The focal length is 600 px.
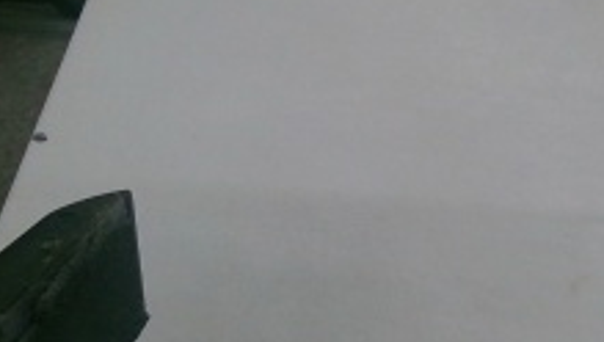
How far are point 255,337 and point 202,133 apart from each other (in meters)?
0.072

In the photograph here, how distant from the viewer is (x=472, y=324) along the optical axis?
14.9 centimetres

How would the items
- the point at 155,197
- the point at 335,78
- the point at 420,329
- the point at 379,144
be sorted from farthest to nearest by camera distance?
the point at 335,78
the point at 379,144
the point at 155,197
the point at 420,329

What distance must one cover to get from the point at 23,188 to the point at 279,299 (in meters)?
0.079

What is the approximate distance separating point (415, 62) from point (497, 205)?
0.071m

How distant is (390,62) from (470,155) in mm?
52

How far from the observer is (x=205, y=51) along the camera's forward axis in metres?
0.219

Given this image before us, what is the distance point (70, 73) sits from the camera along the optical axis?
0.207m

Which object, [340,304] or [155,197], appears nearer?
[340,304]

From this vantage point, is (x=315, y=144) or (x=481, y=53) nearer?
(x=315, y=144)

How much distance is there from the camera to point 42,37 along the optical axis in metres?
1.363

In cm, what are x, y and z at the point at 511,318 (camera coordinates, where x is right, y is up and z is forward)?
(5.5, -3.9, 15.1)

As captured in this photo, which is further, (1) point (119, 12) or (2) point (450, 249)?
(1) point (119, 12)

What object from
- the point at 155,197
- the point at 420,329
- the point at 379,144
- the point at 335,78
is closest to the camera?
the point at 420,329

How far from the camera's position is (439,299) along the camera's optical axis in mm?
154

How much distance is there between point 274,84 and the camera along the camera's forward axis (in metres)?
0.209

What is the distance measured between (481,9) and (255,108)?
114mm

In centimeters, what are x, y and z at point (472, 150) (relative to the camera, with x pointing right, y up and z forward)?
(5.6, 0.7, 19.3)

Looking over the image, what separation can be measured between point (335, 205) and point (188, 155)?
4.7cm

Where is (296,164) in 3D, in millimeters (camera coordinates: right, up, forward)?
(-1, 2, 184)

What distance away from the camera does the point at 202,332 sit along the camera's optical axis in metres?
0.144

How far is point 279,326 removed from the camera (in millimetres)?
146

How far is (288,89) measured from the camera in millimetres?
208
